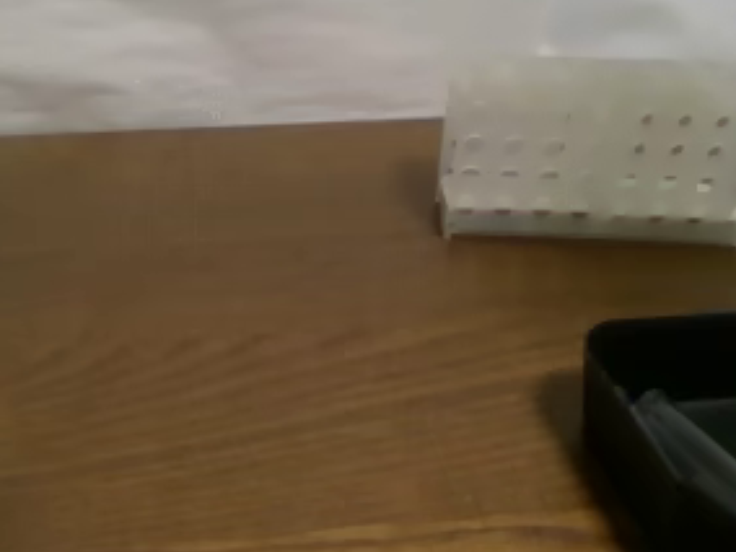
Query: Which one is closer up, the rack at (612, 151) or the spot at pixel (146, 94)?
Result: rack at (612, 151)
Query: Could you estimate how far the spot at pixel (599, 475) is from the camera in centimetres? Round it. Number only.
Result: 36
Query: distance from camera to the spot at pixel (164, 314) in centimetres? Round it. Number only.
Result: 42
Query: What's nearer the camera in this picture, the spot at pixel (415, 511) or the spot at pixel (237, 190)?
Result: spot at pixel (415, 511)
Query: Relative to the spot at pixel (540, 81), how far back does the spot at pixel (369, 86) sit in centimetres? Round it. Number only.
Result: 16
